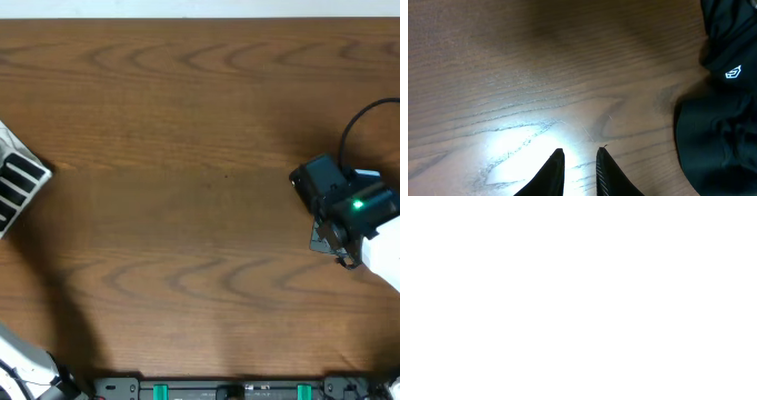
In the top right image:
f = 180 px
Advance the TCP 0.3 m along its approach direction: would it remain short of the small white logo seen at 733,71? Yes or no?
No
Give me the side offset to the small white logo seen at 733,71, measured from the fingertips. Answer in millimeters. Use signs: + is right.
+185
